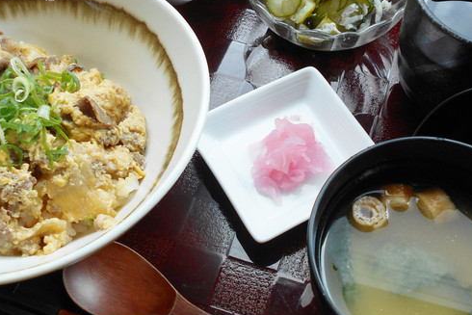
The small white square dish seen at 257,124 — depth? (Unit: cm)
Approximately 37.3 centimetres.
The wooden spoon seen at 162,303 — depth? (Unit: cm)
Approximately 29.9 centimetres.
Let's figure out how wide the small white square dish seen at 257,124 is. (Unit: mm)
Just about 81 millimetres.
